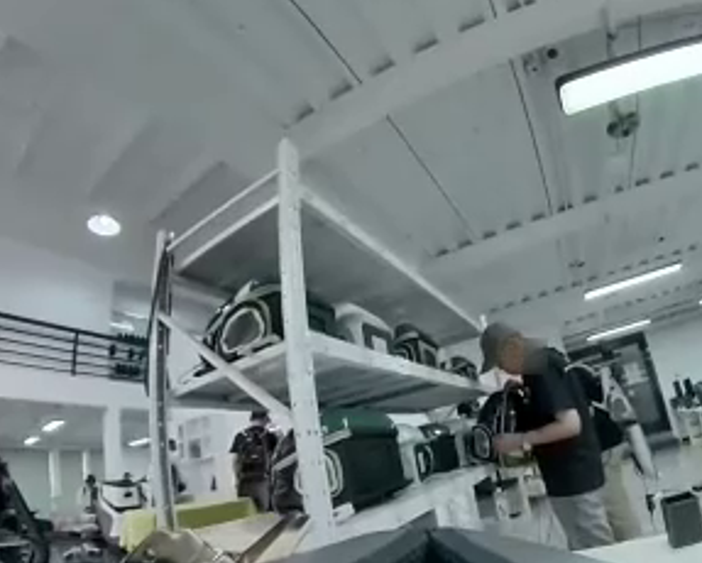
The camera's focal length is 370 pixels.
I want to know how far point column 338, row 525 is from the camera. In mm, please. ~656mm
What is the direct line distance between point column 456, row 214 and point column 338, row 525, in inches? ~99.3in
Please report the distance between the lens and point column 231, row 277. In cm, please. ~130.5cm
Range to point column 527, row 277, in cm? ~386.0cm
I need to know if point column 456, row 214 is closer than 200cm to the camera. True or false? false
